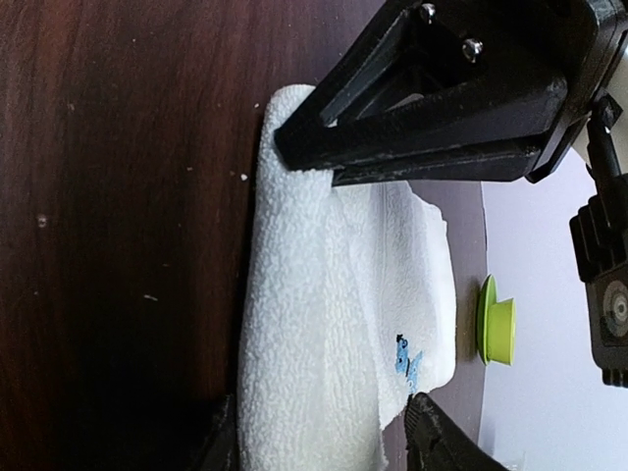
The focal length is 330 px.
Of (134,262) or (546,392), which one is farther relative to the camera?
(546,392)

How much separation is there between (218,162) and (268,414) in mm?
75

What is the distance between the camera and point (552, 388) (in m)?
0.484

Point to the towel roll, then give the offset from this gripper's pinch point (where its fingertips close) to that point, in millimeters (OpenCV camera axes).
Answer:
[305, 295], offset (-5, -38, -4)

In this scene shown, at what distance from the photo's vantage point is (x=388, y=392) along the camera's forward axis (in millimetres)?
150

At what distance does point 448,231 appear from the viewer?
1.057ft

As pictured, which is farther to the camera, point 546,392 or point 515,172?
point 546,392

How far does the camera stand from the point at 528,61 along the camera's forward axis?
0.208 ft

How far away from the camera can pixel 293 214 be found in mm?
95

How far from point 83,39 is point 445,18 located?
0.331ft

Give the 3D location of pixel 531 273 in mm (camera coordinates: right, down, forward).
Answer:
(394, 74, 529)

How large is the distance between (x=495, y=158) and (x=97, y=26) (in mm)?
122

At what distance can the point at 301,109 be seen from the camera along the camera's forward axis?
0.096 m

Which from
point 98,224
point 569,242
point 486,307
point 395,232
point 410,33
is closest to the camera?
point 98,224

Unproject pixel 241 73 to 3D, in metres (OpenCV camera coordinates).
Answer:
(-0.028, -0.058, 0.108)

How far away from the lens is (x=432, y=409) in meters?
0.076

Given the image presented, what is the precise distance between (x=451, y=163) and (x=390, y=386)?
4.47 inches

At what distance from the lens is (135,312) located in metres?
0.074
